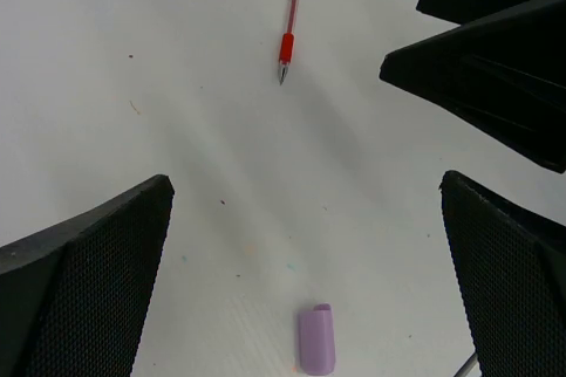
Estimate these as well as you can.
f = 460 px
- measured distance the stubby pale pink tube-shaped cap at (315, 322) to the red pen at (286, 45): 23 cm
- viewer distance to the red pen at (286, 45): 42 cm
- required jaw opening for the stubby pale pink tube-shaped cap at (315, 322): 2 cm
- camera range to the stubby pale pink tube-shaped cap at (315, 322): 31 cm
